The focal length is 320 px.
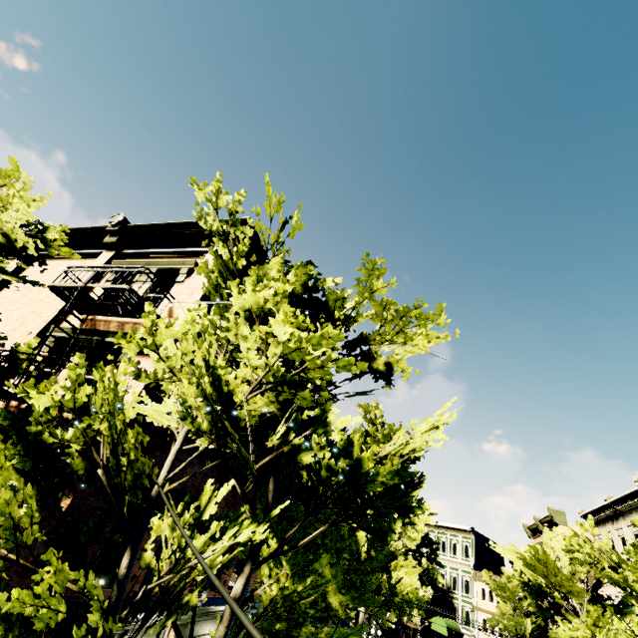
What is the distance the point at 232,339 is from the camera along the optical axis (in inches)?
186

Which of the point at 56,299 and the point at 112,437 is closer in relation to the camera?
the point at 112,437

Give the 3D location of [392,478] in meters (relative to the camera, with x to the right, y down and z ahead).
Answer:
(1.00, 2.16, 4.34)

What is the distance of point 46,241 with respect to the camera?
712 centimetres

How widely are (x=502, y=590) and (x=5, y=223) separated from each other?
47176 mm

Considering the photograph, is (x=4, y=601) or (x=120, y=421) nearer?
(x=4, y=601)

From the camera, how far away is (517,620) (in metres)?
30.6

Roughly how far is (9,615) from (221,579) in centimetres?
911

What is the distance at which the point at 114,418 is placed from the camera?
4500mm

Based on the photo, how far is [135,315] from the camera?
30.6ft

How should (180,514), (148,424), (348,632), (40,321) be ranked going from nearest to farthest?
(348,632), (180,514), (148,424), (40,321)

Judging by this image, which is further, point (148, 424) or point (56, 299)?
point (56, 299)

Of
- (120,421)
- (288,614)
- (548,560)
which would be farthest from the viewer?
(548,560)

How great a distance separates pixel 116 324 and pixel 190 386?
6294 mm

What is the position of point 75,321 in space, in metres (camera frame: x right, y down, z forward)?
(-7.78, 0.08, 10.18)

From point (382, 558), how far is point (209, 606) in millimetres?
6936

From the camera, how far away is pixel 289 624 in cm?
517

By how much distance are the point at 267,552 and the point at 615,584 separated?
14440 millimetres

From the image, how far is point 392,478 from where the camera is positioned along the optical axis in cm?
434

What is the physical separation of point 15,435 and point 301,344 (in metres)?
4.19

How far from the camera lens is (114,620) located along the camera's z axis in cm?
418

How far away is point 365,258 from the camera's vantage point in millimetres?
5051

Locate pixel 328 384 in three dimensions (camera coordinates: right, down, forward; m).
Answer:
(0.23, 1.58, 7.71)
